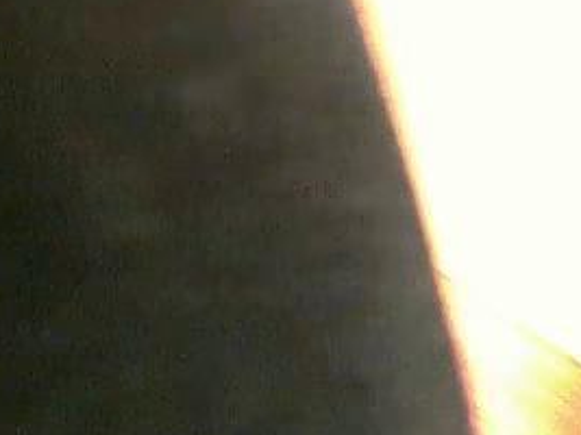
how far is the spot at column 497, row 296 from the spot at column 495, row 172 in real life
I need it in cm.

Straight-line distance, the spot at column 495, row 172 to the spot at column 497, row 296: 22.9 cm.

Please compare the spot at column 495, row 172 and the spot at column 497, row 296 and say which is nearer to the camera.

Between the spot at column 495, row 172 and the spot at column 497, row 296, the one that comes first in depth is the spot at column 495, row 172.

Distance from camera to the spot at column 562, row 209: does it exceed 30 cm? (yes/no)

yes

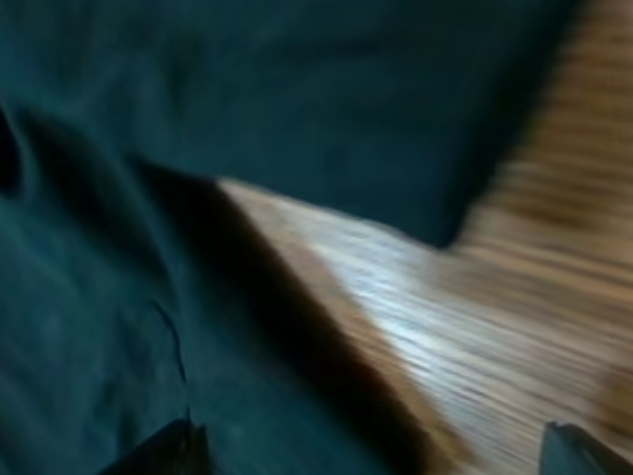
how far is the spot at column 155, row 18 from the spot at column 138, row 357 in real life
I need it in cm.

Straight-line distance, the spot at column 138, row 357 to the spot at column 155, row 18: 9.4 cm.

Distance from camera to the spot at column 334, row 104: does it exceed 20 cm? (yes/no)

no

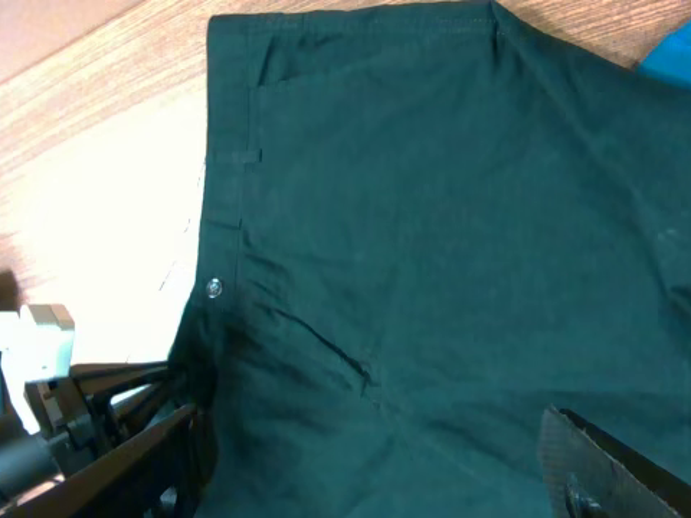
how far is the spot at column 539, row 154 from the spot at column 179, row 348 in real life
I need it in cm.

Straight-line distance, the spot at column 179, row 348 to the spot at column 539, row 154: 33.8 cm.

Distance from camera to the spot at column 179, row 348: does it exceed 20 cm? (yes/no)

yes

